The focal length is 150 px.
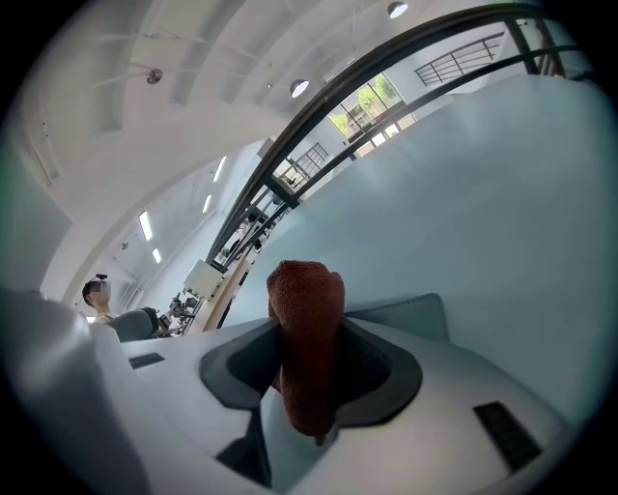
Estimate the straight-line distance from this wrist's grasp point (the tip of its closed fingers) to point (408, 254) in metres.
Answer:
0.111

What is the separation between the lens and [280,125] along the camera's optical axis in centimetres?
443.3

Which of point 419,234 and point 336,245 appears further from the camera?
point 336,245

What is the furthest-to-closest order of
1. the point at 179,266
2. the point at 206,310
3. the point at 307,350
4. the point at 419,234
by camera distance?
the point at 179,266 > the point at 206,310 > the point at 419,234 > the point at 307,350

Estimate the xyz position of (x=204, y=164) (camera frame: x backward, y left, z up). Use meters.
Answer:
(-2.012, 1.847, 1.422)

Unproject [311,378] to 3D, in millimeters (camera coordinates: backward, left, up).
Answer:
(-74, -1, -85)

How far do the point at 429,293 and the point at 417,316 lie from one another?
0.024m

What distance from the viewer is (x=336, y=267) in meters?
0.190

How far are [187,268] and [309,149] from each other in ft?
22.906

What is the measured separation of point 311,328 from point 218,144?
11.894 feet

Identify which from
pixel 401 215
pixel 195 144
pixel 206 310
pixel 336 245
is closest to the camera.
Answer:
pixel 401 215

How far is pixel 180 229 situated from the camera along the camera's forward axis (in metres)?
4.609

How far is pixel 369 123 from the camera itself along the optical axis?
15.971 feet

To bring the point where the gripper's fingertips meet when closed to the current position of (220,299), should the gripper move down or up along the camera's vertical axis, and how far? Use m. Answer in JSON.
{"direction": "down", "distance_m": 0.298}

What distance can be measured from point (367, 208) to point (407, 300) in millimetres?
169

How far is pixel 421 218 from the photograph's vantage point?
13.3 cm

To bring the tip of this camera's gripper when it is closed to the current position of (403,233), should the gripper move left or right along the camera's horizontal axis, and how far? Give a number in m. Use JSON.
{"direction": "right", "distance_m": 0.108}

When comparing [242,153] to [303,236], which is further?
[242,153]

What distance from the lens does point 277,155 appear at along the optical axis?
577 millimetres

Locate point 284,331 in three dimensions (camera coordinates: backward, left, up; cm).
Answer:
(-8.4, 1.6, -5.4)

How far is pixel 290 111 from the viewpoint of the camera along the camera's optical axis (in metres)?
5.012

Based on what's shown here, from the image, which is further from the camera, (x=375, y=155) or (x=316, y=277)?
(x=375, y=155)

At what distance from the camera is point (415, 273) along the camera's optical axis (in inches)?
4.22

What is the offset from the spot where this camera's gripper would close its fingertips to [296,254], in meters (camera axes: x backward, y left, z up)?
(-0.205, 0.022, 0.035)

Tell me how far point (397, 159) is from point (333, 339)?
0.339 metres

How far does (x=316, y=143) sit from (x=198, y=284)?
23.135 ft

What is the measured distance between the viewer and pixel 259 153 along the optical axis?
463.7 centimetres
